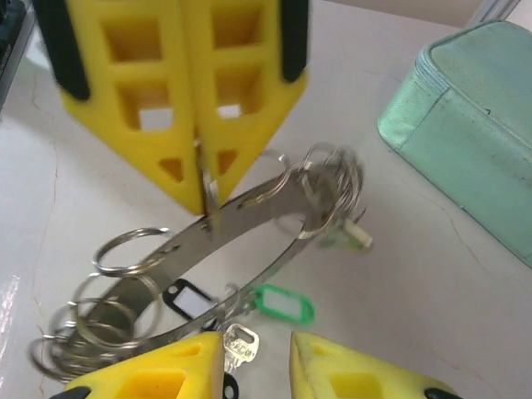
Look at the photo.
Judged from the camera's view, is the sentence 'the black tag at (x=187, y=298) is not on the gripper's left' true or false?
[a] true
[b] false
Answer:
b
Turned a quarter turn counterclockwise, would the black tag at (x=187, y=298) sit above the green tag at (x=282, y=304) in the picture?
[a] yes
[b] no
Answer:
b
